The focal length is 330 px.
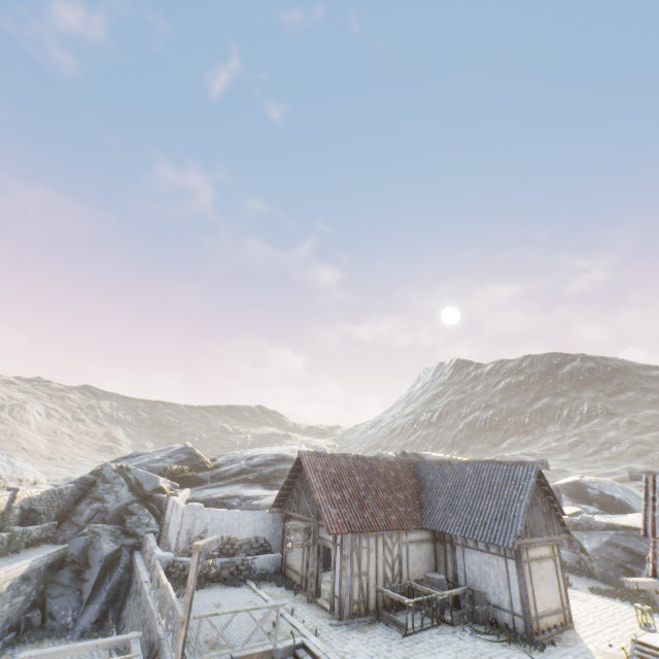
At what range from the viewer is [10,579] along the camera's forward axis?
614 inches

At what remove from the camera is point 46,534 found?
21.5 metres

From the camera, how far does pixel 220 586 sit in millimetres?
15266

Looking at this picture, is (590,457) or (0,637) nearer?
(0,637)

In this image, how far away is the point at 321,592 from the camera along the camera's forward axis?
15211 mm

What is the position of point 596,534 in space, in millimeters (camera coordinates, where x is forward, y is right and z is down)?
(20688, 16776, 12897)

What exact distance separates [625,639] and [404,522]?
859 centimetres

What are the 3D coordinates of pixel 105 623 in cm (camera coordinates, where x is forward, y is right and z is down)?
(1741, -1183, 1553)

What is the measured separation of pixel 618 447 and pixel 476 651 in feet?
230

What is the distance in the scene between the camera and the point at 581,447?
216 feet

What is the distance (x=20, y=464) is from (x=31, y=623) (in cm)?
1595

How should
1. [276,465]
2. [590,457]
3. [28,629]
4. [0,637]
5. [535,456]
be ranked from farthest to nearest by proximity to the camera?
[535,456] > [590,457] > [276,465] > [28,629] > [0,637]

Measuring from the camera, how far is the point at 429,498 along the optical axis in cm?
1681

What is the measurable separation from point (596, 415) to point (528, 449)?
19.8 metres

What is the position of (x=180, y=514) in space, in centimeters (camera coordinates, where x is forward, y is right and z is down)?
(1772, -800, 994)

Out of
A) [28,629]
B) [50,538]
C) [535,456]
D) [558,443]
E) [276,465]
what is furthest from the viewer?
[558,443]

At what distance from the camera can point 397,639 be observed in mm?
11398

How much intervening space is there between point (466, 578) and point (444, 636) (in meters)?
3.05

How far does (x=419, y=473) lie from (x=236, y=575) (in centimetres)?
1079

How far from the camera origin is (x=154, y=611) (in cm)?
1249

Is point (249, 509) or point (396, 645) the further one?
point (249, 509)

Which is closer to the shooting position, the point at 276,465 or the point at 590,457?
the point at 276,465

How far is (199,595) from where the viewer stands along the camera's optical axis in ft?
46.3
